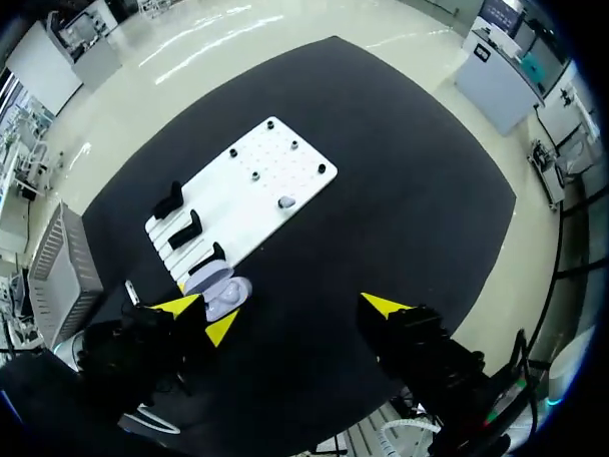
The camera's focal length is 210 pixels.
the loose earbud at (285, 202) or the point at (126, 179) farther away = point at (126, 179)
measured depth of the point at (249, 58) (inches) = 15.8
distance from camera to the point at (152, 108) (inches) = 14.2
the point at (144, 199)/the point at (236, 90) closer to camera = point at (144, 199)
